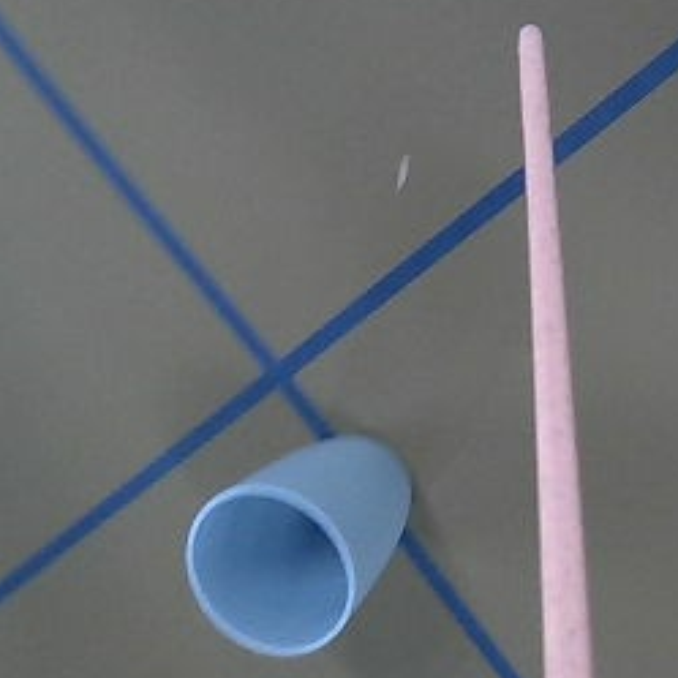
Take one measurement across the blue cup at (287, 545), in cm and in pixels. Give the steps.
Physical span ≈ 11.1 cm
Opposite edges: (226, 635), (361, 440)
Span in the image = sqrt((361 - 226)^2 + (635 - 440)^2) = 237 px
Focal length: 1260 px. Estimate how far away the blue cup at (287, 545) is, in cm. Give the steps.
Distance = focal length * physical span / span in the image = 1260 * 11.1 / 237 = 59.0 cm
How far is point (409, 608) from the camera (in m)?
0.647
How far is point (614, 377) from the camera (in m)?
0.573
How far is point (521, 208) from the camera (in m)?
0.563
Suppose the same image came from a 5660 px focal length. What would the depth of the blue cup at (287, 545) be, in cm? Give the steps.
Distance = focal length * physical span / span in the image = 5660 * 11.1 / 237 = 265.1 cm
